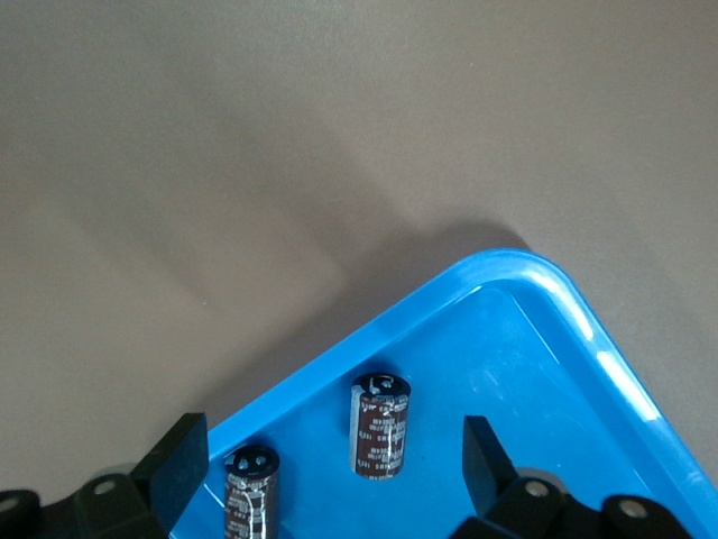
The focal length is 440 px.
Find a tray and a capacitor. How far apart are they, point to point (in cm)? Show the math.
Tray: pixel (499, 341), depth: about 22.5 cm
Capacitor: pixel (379, 393), depth: about 21.4 cm
Gap in the image plane: about 6.7 cm
Depth gap = 22.5 - 21.4 = 1.1 cm
Distance = sqrt(gap in the image plane^2 + depth gap^2) = sqrt(6.7^2 + 1.1^2) = 6.8 cm
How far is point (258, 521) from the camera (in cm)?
23.7
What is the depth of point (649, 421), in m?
0.194
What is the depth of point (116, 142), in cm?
22.4
